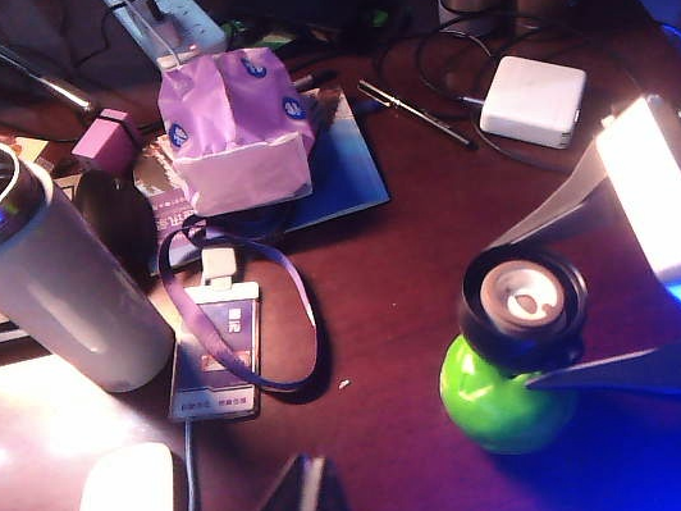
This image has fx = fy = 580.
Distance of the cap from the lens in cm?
29.8 cm
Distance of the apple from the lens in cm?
32.7 cm
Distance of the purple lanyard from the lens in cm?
42.5 cm
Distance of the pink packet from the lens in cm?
43.4 cm
